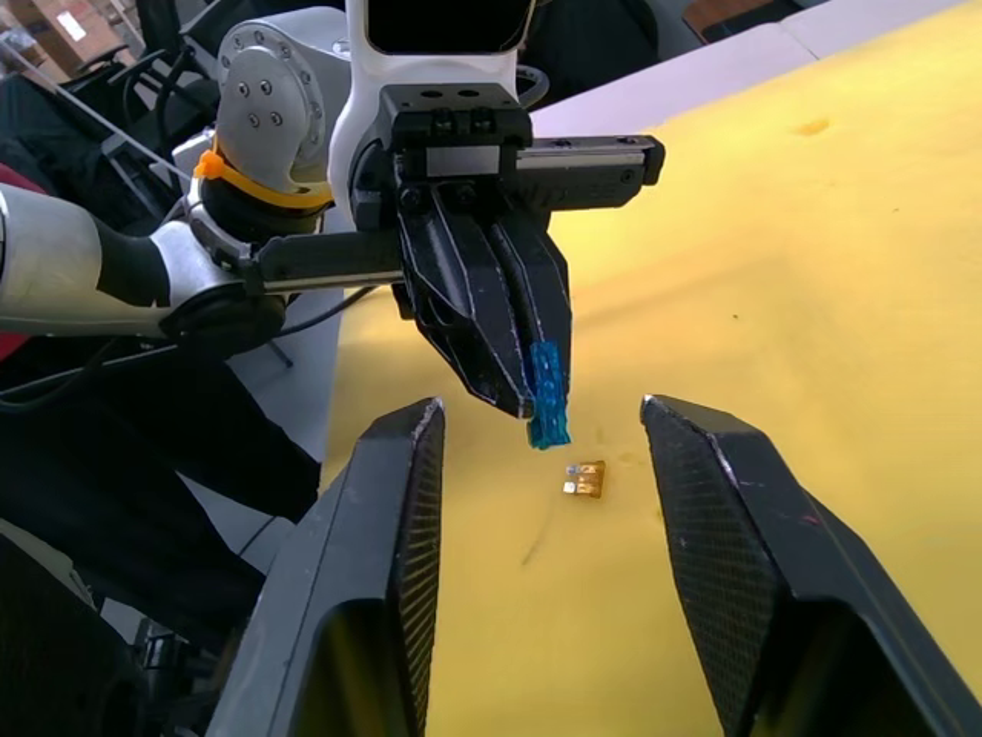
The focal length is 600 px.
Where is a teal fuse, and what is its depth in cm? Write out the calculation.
Pixel: (547, 396)
Edge pixels: (543, 339), (550, 447)
Span in pixels = sqrt((550 - 543)^2 + (447 - 339)^2) = 108 px
Physical span ≈ 2.0 cm
Distance from the camera = focal length * physical span / span in pixels = 600 * 2.0 / 108 = 11.1 cm
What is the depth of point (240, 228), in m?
0.280
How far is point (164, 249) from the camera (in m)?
0.310
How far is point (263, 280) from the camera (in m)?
0.158
